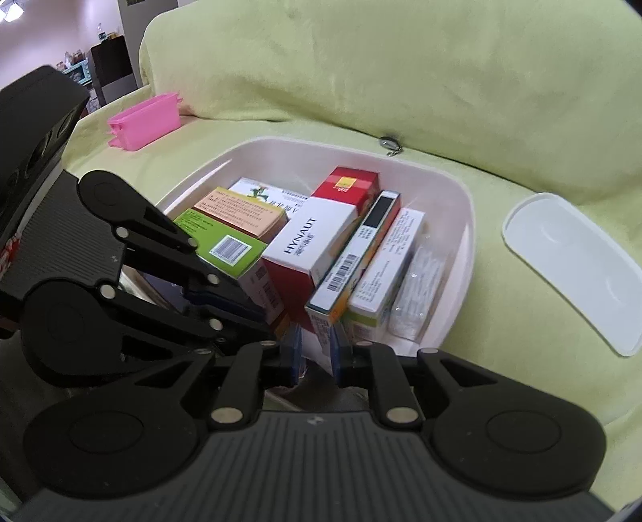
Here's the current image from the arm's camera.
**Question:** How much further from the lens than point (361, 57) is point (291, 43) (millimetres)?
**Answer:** 80 mm

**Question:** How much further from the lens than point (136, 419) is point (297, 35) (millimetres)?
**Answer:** 502 mm

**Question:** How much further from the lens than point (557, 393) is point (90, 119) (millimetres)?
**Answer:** 727 mm

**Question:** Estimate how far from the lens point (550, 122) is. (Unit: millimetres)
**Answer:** 333 mm

